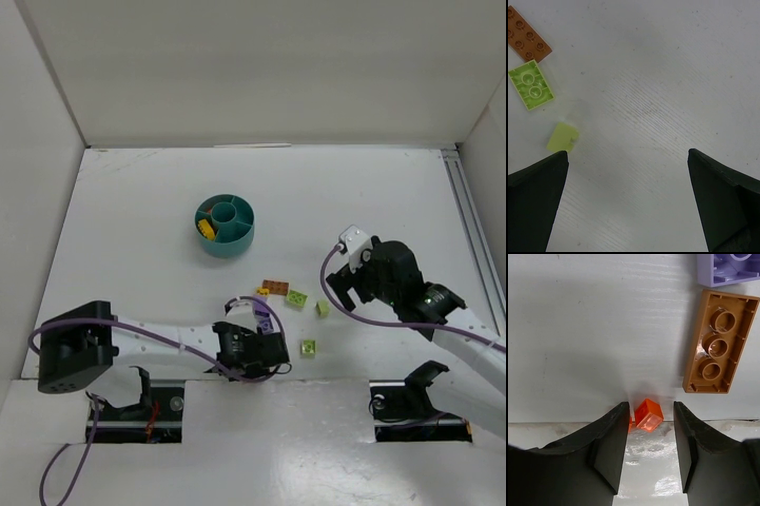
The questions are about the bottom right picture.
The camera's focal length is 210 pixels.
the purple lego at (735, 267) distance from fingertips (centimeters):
9.9
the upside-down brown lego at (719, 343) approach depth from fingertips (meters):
0.018
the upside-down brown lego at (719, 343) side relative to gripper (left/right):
right
